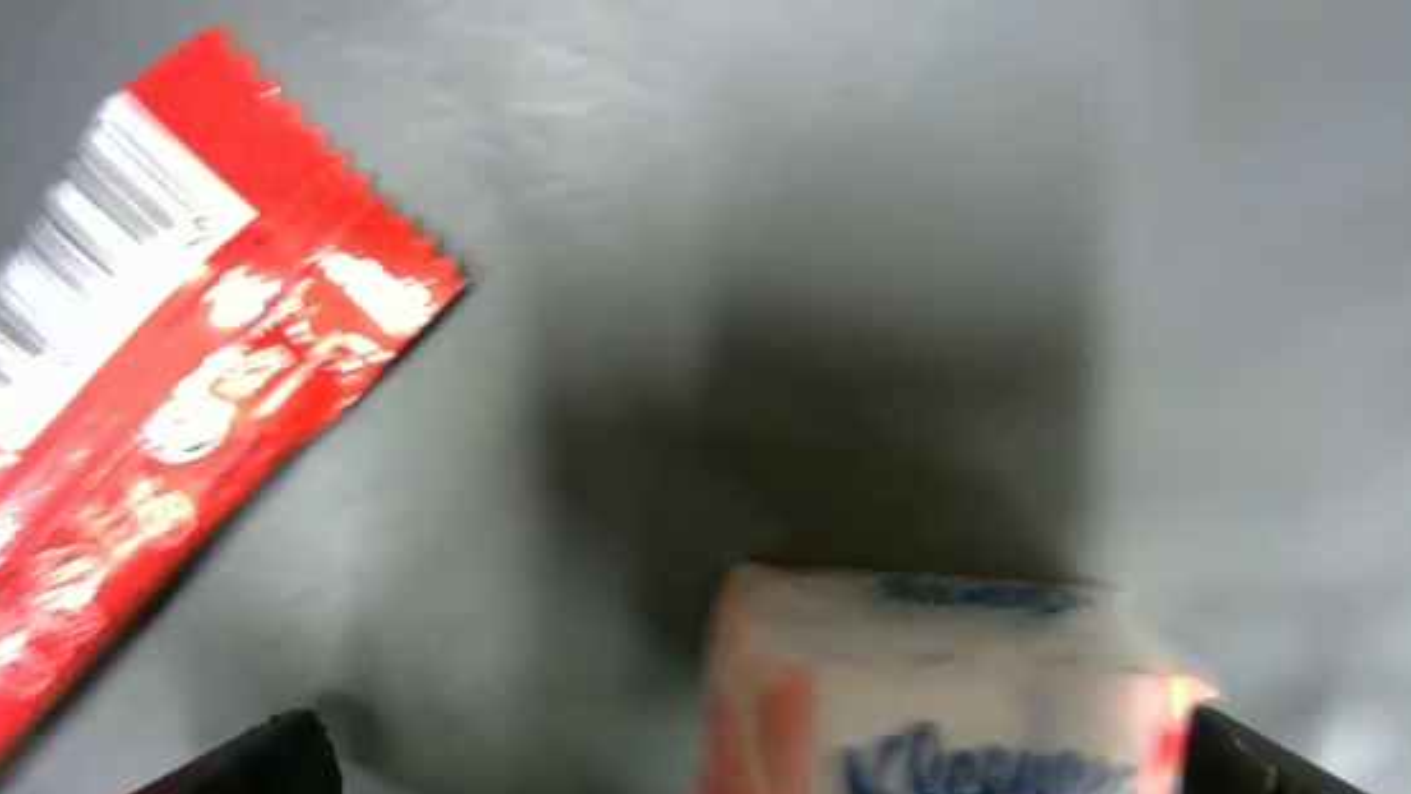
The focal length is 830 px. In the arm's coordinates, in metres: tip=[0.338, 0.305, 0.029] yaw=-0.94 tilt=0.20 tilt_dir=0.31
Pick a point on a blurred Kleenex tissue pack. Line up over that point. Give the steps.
Blurred Kleenex tissue pack: at (958, 764)
Going straight down, the gripper lands at: (745, 754)
Offset right in the image ≈ 0.018 m
Offset up in the image ≈ 0.011 m
Image right, in the arm's axes = (cos(yaw), sin(yaw)) = (cos(-0.94), sin(-0.94)) = (0.590, -0.808)
Image up, in the arm's axes = (-sin(yaw), cos(yaw)) = (0.808, 0.590)
Move = offset right × image right + offset up × image up = 0.018 × (0.590, -0.808) + 0.011 × (0.808, 0.590) = (0.020, -0.008) m
New position = tip + move = (0.338, 0.305) + (0.020, -0.008) = (0.358, 0.297) m
Length of the move = √(0.020² + (-0.008)²) = 0.022 m
Lined up already (within 0.02 m)? 0.022 ≥ 0.02, so no
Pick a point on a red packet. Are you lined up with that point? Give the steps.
Red packet: at (141, 384)
Going straight down, the gripper lands at: (745, 754)
Offset right in the image ≈ -0.062 m
Offset up in the image ≈ 0.042 m
Image right, in the arm's axes = (cos(yaw), sin(yaw)) = (cos(-0.94), sin(-0.94)) = (0.590, -0.808)
Image up, in the arm's axes = (-sin(yaw), cos(yaw)) = (0.808, 0.590)
Move = offset right × image right + offset up × image up = -0.062 × (0.590, -0.808) + 0.042 × (0.808, 0.590) = (-0.003, 0.075) m
New position = tip + move = (0.338, 0.305) + (-0.003, 0.075) = (0.335, 0.380) m
Length of the move = √((-0.003)² + 0.075²) = 0.075 m
Lined up (within 0.02 m)? 0.075 ≥ 0.02, so no
